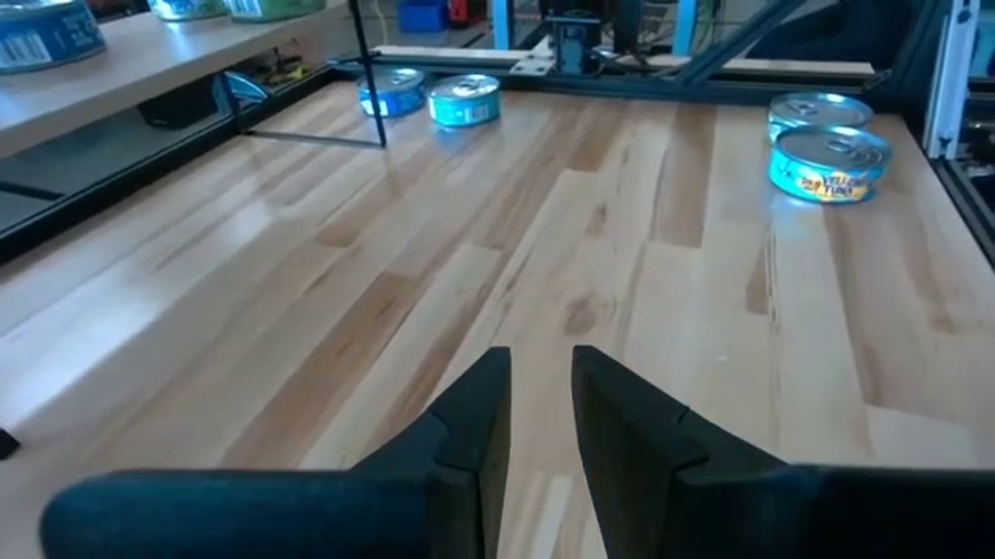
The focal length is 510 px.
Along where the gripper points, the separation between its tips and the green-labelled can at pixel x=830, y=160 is 12 in.
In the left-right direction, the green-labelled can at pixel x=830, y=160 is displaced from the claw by 10 in to the right.
